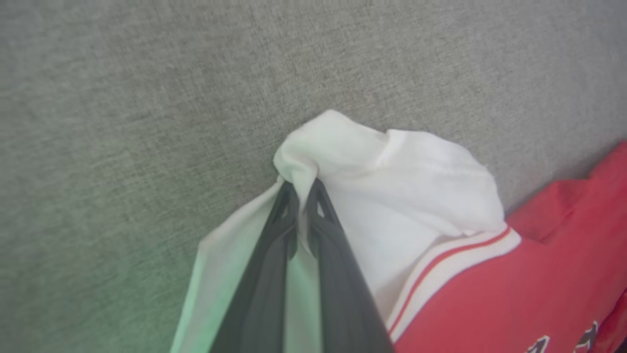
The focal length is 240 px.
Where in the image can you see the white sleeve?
[401,186]

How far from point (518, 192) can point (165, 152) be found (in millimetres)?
160

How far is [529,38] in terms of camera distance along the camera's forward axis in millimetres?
114

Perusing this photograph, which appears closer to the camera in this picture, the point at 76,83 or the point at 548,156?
the point at 76,83

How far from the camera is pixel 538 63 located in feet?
0.384

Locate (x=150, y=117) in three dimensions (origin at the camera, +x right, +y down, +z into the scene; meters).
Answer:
(-0.049, -0.015, 0.072)

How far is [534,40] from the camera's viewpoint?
115 mm

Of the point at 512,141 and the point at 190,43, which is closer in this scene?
the point at 190,43

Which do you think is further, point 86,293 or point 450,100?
point 450,100

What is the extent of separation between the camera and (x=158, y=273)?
0.077 metres

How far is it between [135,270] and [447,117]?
5.08 inches

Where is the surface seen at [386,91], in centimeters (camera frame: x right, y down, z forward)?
(2.9, -2.9, 9.3)

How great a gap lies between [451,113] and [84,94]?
0.429ft

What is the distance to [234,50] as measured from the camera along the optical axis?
77 mm

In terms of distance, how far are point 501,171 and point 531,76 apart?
50mm

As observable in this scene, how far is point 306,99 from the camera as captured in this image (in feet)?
0.276

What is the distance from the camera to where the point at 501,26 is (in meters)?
0.108

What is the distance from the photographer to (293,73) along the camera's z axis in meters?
0.082
